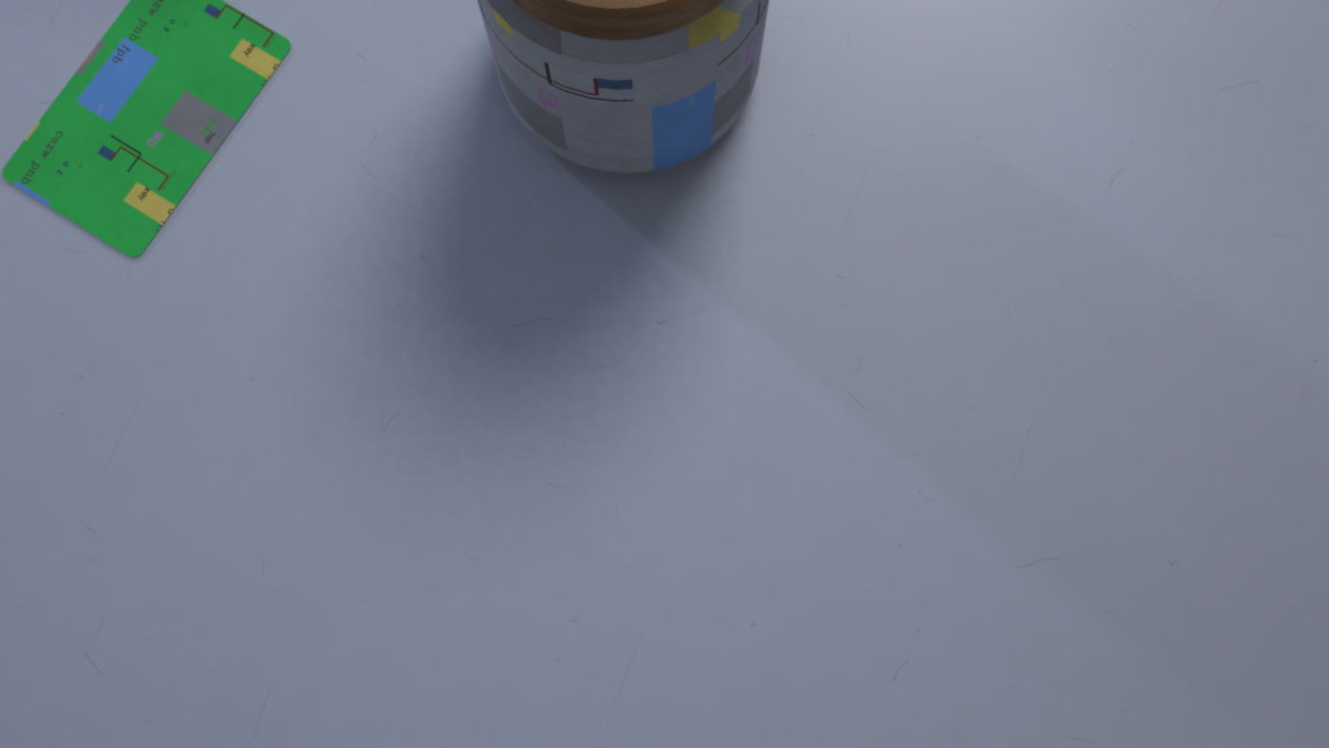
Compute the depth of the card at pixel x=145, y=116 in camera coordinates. 43.6 centimetres
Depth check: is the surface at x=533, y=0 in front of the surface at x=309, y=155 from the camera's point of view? yep
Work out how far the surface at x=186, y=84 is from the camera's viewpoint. 43.8 centimetres
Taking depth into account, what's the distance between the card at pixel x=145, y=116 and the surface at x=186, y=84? 1.6 centimetres
